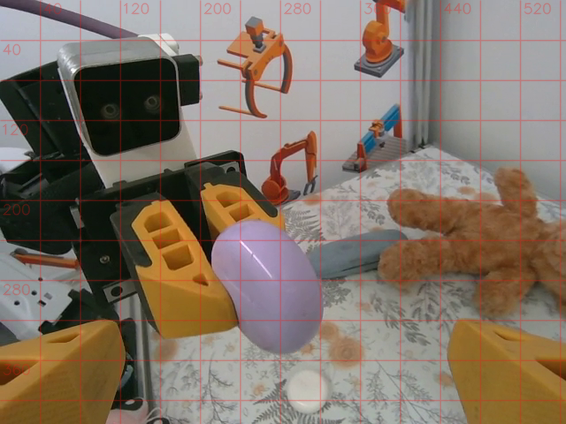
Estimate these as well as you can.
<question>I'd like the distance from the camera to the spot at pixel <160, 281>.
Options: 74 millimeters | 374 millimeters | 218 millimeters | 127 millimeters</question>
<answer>127 millimeters</answer>
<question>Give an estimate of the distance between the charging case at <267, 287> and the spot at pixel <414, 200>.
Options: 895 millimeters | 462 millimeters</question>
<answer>462 millimeters</answer>
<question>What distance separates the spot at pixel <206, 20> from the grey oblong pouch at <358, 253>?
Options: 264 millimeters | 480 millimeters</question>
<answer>480 millimeters</answer>
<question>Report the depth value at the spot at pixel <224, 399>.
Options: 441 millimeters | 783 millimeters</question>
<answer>441 millimeters</answer>
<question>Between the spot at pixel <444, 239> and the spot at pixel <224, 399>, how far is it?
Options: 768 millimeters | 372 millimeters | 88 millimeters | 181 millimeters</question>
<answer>372 millimeters</answer>
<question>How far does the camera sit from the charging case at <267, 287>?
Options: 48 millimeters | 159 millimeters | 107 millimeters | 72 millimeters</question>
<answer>107 millimeters</answer>
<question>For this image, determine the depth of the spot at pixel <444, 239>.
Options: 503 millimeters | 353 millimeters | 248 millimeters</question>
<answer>503 millimeters</answer>
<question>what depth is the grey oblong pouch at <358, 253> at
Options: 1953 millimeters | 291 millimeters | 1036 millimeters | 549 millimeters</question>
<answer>549 millimeters</answer>
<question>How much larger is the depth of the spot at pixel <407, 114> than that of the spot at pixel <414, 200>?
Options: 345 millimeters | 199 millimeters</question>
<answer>345 millimeters</answer>
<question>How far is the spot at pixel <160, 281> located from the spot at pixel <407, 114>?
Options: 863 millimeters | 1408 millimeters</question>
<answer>863 millimeters</answer>
